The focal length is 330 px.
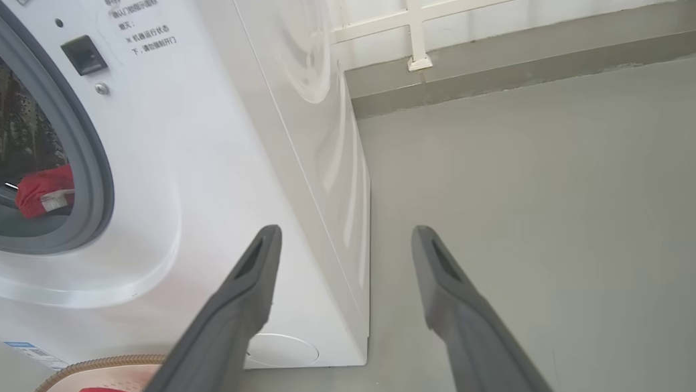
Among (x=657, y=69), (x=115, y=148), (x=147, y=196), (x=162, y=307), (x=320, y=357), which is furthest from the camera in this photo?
(x=657, y=69)

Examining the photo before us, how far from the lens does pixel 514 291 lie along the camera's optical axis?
1.621 ft

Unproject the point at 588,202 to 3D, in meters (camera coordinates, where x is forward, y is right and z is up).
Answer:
(0.576, 0.417, -0.012)

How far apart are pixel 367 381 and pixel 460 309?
1.461ft

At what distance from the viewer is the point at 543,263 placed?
1.691 ft

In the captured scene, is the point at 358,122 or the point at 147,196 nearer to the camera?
the point at 147,196

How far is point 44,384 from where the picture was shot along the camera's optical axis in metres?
0.412

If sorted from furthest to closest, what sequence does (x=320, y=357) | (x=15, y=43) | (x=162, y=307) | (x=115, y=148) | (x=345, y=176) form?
(x=345, y=176) → (x=320, y=357) → (x=162, y=307) → (x=115, y=148) → (x=15, y=43)

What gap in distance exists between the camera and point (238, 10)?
0.664 feet

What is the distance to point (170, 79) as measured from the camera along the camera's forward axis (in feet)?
0.613

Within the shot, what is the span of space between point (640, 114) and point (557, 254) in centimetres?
44.9

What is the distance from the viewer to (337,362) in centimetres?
44.1

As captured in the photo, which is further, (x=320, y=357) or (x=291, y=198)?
(x=320, y=357)

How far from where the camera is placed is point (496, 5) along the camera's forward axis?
2.997 feet

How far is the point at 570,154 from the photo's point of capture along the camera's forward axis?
671 mm

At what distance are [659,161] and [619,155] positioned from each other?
0.203 feet

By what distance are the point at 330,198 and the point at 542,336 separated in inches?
13.19

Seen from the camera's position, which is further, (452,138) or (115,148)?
(452,138)

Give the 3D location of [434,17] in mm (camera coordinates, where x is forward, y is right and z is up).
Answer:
(880, 237, 491)

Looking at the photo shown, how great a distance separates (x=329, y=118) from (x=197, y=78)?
0.814 feet

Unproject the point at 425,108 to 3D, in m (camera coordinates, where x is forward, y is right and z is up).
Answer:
(0.955, 0.227, 0.254)

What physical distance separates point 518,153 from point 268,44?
0.639 metres

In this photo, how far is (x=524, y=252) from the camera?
0.538 m
